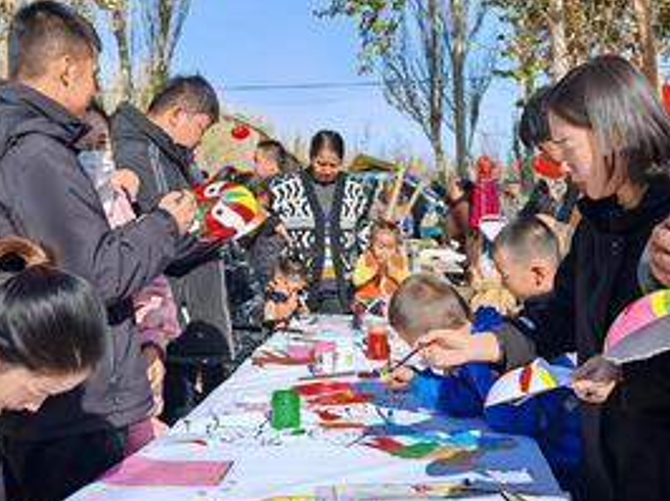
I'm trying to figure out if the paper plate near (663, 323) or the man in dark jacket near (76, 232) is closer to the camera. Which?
paper plate

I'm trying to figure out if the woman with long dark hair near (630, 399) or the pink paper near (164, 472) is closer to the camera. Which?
woman with long dark hair

